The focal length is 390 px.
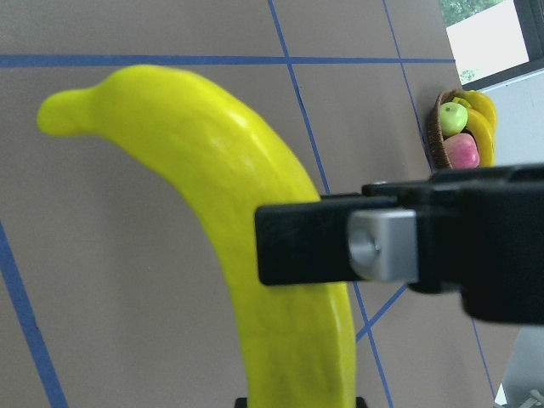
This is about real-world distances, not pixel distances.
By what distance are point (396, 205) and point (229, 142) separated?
0.051m

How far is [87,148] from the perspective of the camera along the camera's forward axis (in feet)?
1.058

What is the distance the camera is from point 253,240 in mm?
116

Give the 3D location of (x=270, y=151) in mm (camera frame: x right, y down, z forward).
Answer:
(0, -16, 119)

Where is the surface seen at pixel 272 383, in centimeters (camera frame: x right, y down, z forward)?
(0.0, 5.5, 12.2)

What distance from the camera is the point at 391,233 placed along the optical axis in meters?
0.081

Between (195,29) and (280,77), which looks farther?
(280,77)

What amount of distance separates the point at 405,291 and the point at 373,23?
0.512 metres

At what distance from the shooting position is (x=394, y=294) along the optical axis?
65.4 centimetres

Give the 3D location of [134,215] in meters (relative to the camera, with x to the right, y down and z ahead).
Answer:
(-0.119, 0.008, 0.343)

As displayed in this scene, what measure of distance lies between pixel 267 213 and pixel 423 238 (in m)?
0.039

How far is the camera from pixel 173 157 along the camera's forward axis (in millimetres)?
120

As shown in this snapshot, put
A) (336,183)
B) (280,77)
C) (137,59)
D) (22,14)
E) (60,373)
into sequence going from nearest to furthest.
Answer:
(60,373) → (22,14) → (137,59) → (280,77) → (336,183)

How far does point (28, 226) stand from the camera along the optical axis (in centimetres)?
28.2

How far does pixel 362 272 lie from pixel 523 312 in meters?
0.031

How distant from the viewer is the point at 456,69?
1.115 m

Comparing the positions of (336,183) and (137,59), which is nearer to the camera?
(137,59)

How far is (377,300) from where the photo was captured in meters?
0.611

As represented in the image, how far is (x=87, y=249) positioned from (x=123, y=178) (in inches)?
2.69

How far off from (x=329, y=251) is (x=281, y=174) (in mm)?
30

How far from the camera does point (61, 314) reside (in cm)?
28.8

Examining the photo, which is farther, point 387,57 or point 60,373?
point 387,57

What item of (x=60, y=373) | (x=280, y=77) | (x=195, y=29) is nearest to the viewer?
(x=60, y=373)
